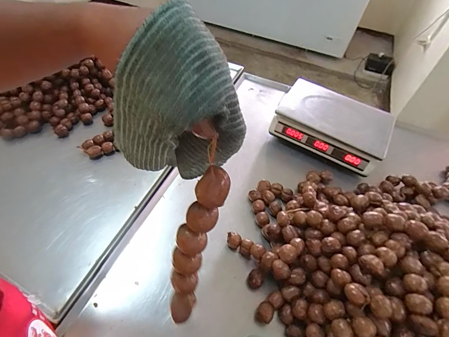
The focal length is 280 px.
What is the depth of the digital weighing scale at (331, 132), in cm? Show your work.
Edges: (277, 104), (388, 148)
Actual size: about 40.1 cm
Size in the image = sqrt((388 - 277)^2 + (148 - 104)^2) = 119 px
Depth = focal length * actual size / size in the image = 280 * 40.1 / 119 = 94.4 cm
